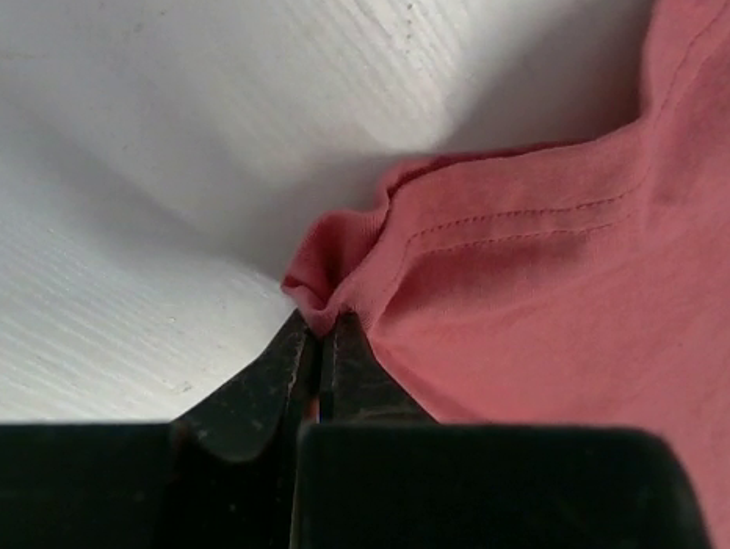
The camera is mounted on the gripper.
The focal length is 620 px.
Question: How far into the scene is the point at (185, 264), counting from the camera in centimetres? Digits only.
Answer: 14.8

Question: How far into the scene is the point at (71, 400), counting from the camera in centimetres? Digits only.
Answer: 16.5

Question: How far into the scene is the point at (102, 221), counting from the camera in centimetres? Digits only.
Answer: 13.5

